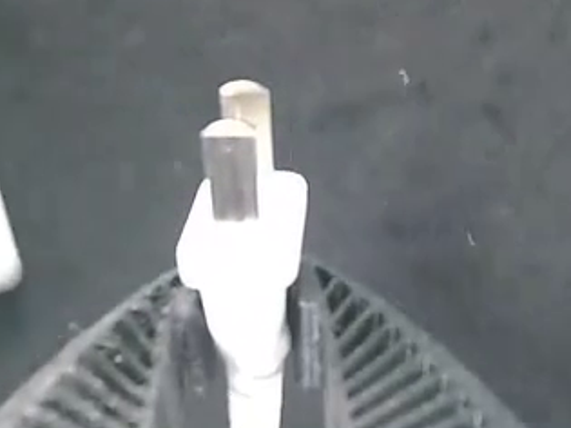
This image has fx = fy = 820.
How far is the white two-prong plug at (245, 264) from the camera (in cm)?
11.5
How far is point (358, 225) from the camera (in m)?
0.176
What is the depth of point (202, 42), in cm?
17.6
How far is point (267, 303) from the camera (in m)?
0.116
